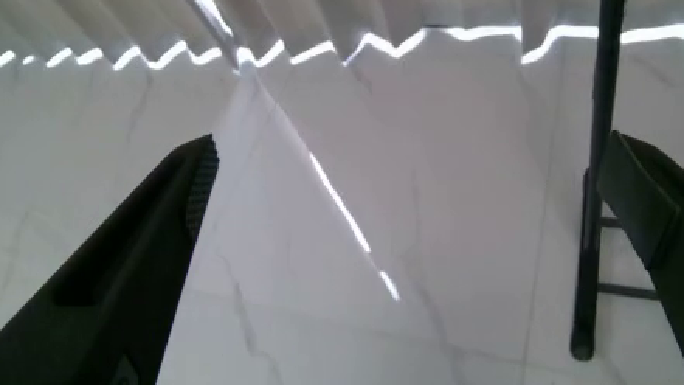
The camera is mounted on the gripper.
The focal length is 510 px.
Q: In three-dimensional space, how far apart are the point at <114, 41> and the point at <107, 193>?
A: 0.63 m
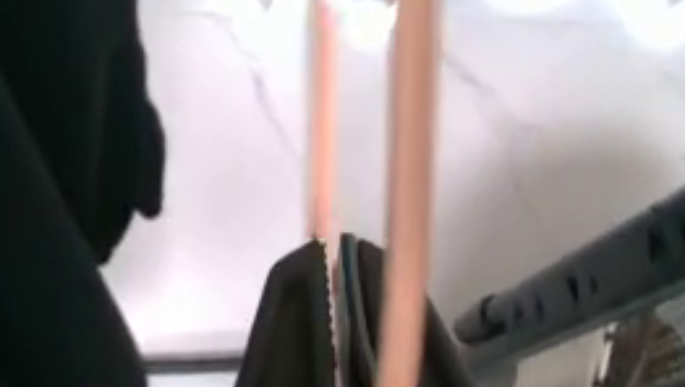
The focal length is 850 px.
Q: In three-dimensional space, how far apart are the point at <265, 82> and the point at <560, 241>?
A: 0.47 m
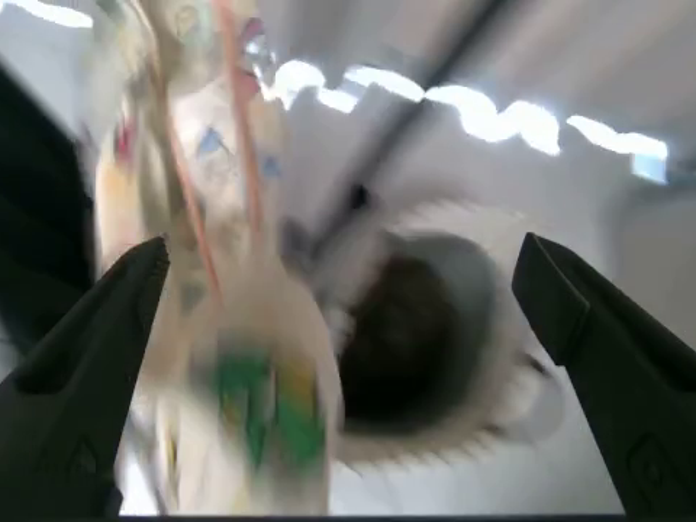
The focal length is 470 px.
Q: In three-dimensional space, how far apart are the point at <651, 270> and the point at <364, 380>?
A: 0.83 m
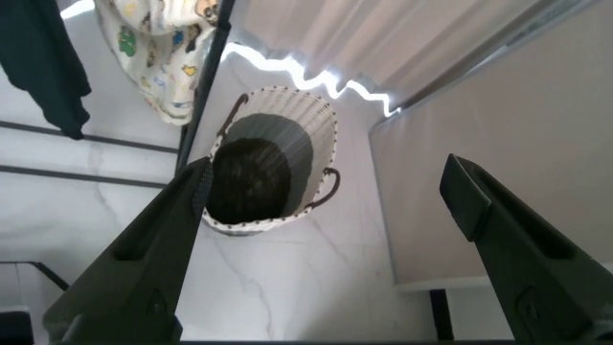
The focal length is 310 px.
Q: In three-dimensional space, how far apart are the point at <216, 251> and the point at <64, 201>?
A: 0.51 m
